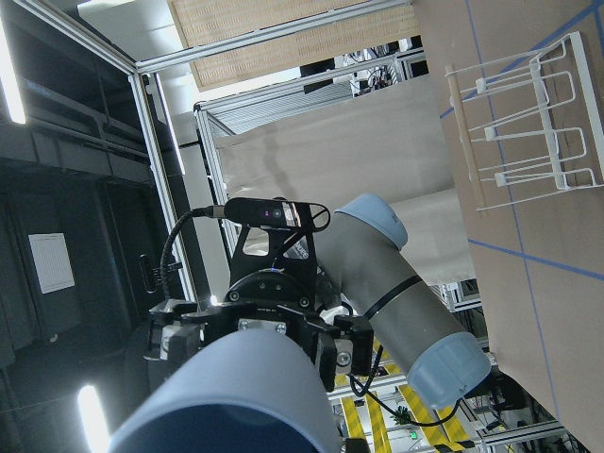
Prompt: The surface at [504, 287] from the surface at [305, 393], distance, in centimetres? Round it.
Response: 117

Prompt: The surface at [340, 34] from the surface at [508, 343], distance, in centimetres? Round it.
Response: 130

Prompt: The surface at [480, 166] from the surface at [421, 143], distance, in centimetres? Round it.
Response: 74

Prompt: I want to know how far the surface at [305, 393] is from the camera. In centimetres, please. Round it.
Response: 16

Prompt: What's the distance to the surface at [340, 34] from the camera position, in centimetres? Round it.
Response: 177

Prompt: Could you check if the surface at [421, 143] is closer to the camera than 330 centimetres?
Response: yep

